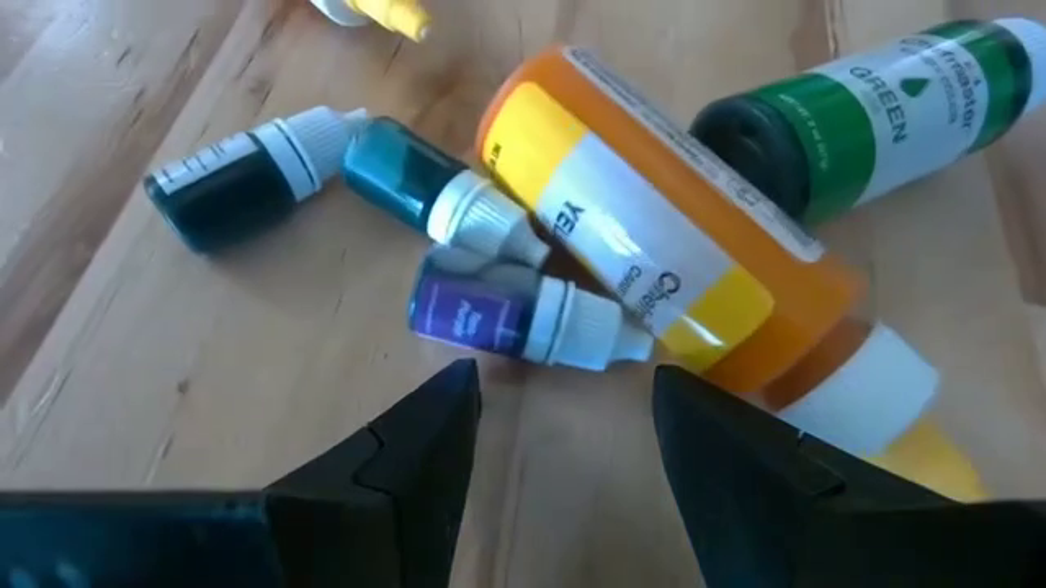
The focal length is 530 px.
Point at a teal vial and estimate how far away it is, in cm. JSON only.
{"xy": [412, 175], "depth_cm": 11.2}
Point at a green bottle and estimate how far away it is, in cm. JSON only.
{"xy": [865, 111], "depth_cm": 11.0}
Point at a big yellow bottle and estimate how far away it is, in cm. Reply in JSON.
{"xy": [687, 283], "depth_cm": 9.3}
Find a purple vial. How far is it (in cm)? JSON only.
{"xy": [510, 319], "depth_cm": 10.0}
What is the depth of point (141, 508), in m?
0.034
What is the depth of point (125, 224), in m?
0.118
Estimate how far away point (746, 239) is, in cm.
9.2
